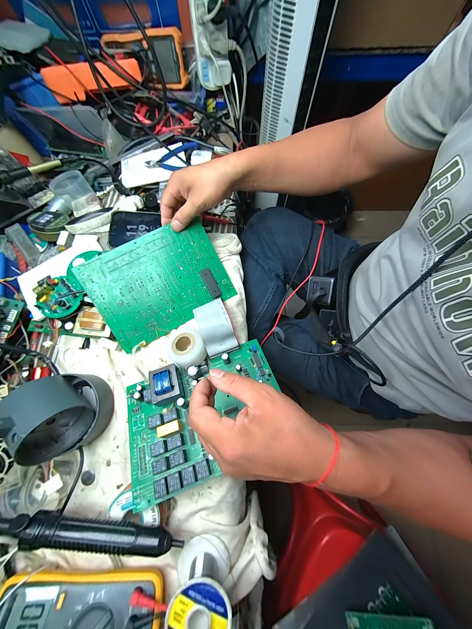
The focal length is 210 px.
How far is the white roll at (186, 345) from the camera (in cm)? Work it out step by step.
Endpoints: (185, 327), (185, 369)
True size ≈ 6.7 cm
Size in the image = 369 - 327 = 42 px
Depth = focal length × true size / size in the image = 210 × 6.7 / 42 = 33.5 cm
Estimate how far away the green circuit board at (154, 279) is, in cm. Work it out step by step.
Endpoints: (99, 312), (215, 249)
True size ≈ 22.5 cm
Size in the image = √((215 - 99)² + (312 - 249)²) = 132 px
Depth = focal length × true size / size in the image = 210 × 22.5 / 132 = 35.8 cm
